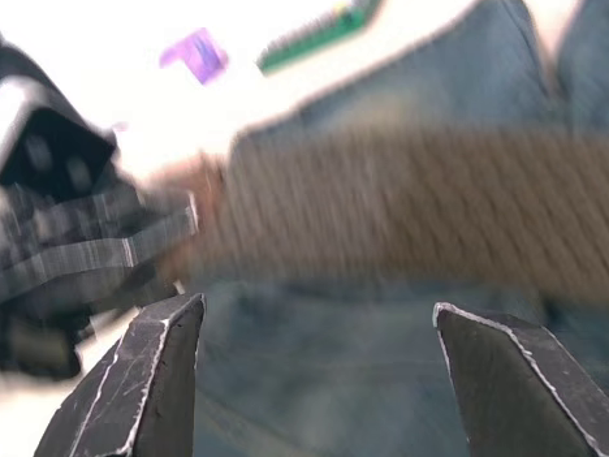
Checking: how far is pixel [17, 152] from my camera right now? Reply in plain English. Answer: Depth: 179 mm.
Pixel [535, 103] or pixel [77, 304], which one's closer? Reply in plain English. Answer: Pixel [77, 304] is closer to the camera.
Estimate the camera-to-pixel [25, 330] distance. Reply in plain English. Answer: 153 mm from the camera.
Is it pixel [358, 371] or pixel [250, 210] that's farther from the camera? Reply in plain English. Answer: The more distant is pixel [358, 371].
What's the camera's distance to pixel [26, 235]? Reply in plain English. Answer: 164 mm from the camera.
